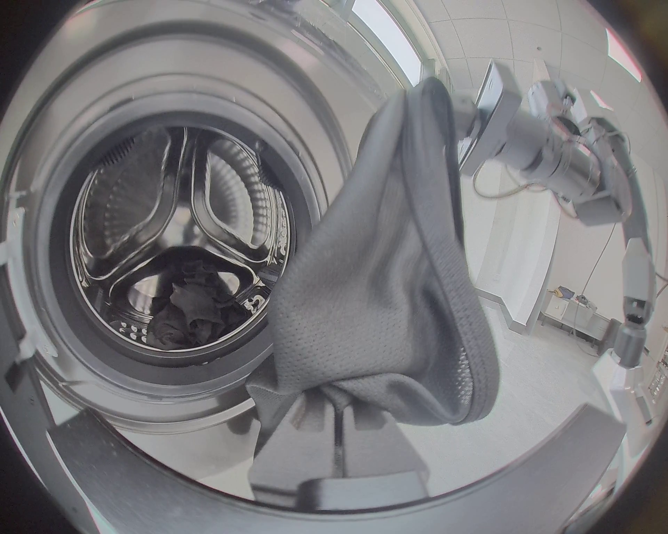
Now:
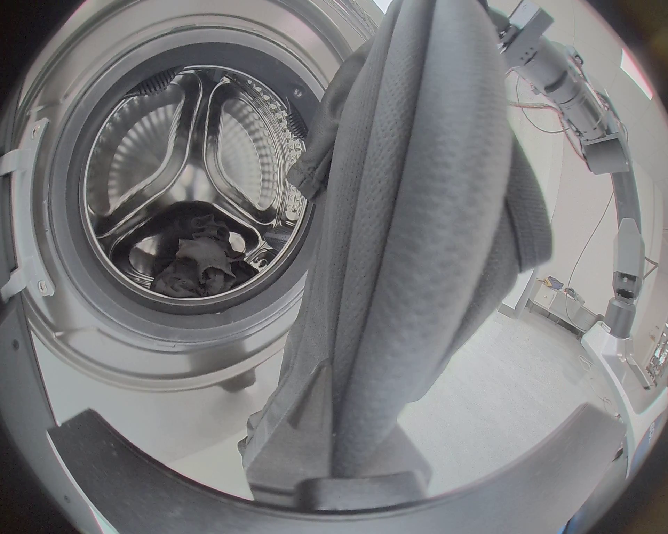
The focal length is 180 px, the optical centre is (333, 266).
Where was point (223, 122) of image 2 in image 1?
[210, 166]
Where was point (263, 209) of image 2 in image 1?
[256, 248]
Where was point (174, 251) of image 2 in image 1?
[168, 294]
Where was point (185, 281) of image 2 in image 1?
[173, 332]
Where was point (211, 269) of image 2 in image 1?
[197, 321]
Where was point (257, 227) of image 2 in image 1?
[251, 266]
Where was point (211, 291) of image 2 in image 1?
[199, 340]
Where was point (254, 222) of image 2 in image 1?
[247, 261]
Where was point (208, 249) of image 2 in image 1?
[196, 299]
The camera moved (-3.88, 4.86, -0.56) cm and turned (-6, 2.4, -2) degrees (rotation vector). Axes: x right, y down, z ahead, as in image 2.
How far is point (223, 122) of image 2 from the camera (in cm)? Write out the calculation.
Same point in image 1: (210, 166)
Lens distortion: too large to triangulate
Depth by eye ≈ 29.0 cm
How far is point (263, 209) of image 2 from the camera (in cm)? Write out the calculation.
Same point in image 1: (256, 248)
Lens distortion: small
Without the rotation = (256, 248) rotated by (6, -2.4, 2) degrees = (247, 225)
Shift in x = 247 - 263 = -16 px
Pixels from centre = 247 - 333 = -86 px
Depth = (focal length * move right - pixels from centre * move ahead) / shift = (180 * (-3.88) - (-86) * (-0.56)) / (-16) = (-698.4 - 48.16) / (-16) = -746.56 / (-16) = 46.7 cm
